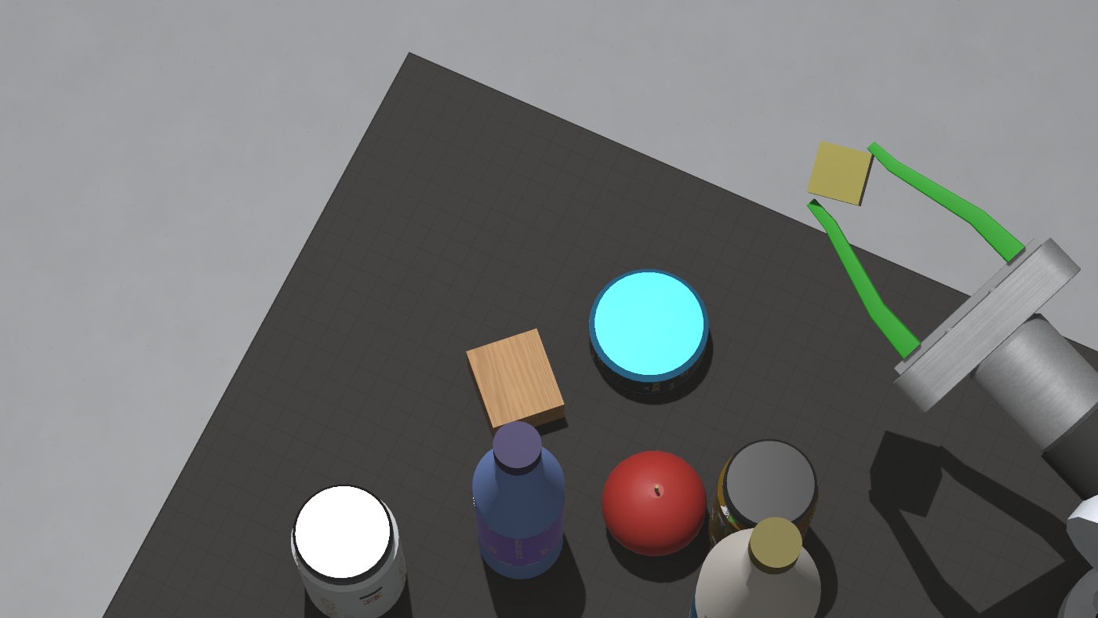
Query: What is the distance between the camera and the can @ [648, 331]?
[A] 108 cm [B] 175 cm
Result: B
Query: Can you measure the surface at [396, 547] to the can @ [648, 331]?
[A] 15 cm [B] 25 cm
Result: B
Query: Depth of the block @ [515, 381] from the viewer?
[A] 174 cm [B] 45 cm [C] 71 cm [D] 111 cm
Result: A
Query: Estimate depth: the jar @ [348, 552].
[A] 287 cm [B] 161 cm
Result: B
Query: Which of the surface at [619, 285] and the surface at [170, 42] is the camera farther from?
[A] the surface at [170, 42] [B] the surface at [619, 285]
Result: A
Query: If I'm looking through this camera, how far away is the surface at [339, 510]?
[A] 354 cm [B] 162 cm
Result: B
Query: Order the surface at [674, 155] and the surface at [379, 525] by distance to the camera: which is closest?
[A] the surface at [674, 155] [B] the surface at [379, 525]
Result: B
